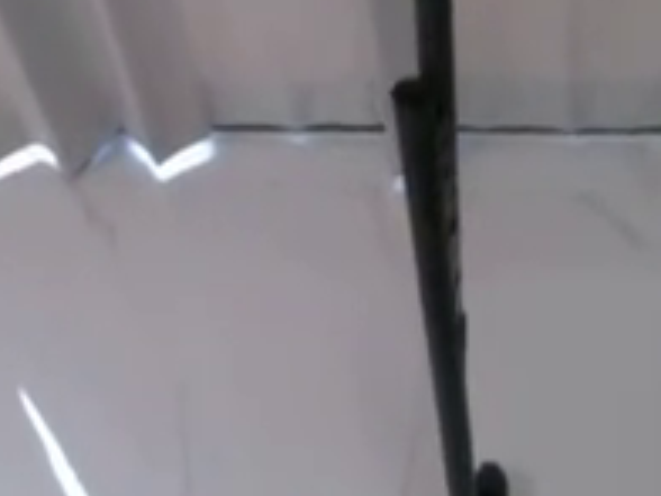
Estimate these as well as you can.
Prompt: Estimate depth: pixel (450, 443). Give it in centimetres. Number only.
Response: 89.0

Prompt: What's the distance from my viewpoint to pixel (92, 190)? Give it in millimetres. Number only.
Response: 1735

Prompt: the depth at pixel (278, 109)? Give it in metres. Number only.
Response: 1.735

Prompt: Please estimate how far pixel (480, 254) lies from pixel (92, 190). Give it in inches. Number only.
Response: 24.5

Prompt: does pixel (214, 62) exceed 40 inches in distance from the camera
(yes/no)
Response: Yes

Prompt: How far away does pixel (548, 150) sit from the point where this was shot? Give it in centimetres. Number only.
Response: 165.9

